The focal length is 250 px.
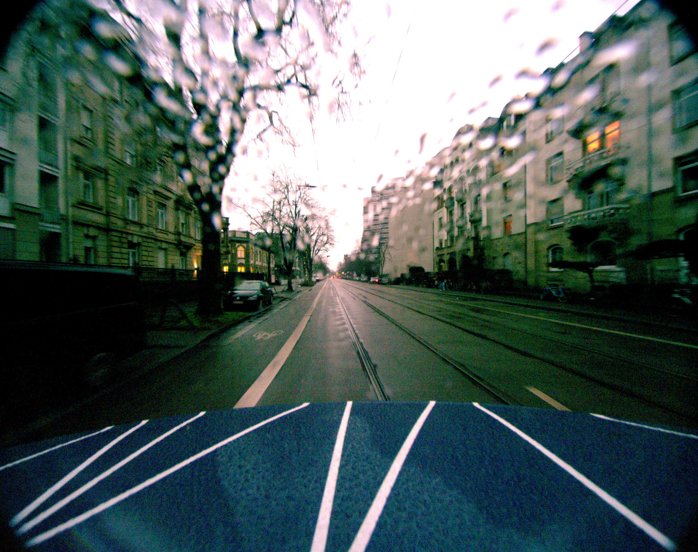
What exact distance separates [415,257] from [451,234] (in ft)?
67.5

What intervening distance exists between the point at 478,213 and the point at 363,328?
2617 cm

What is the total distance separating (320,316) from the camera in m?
10.1

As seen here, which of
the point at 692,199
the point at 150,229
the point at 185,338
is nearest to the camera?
the point at 185,338

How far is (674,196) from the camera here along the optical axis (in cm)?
1267

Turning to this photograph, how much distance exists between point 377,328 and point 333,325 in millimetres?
1540

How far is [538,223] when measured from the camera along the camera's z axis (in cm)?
2074

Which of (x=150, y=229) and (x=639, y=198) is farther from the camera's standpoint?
(x=150, y=229)

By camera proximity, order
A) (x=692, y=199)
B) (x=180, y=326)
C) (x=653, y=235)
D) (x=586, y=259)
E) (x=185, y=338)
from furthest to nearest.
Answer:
1. (x=586, y=259)
2. (x=653, y=235)
3. (x=692, y=199)
4. (x=180, y=326)
5. (x=185, y=338)

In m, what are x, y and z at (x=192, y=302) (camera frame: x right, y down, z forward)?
(-9.50, 1.40, 14.73)

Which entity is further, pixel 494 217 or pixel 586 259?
pixel 494 217

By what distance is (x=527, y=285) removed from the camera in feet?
72.2

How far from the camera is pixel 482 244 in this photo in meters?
27.1

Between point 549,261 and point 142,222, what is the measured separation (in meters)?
32.1

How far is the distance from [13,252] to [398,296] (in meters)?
20.7

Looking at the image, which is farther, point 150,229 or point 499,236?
point 499,236

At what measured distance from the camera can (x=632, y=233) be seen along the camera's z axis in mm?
14122

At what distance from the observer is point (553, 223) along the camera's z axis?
789 inches

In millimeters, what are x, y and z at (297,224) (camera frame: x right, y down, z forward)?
(-5408, -5603, 25213)

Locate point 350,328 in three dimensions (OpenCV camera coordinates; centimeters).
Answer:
(0, 159, 789)

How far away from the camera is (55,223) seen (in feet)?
42.1

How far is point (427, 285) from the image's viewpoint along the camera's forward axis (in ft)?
97.9

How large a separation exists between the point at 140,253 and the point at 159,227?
3443 millimetres
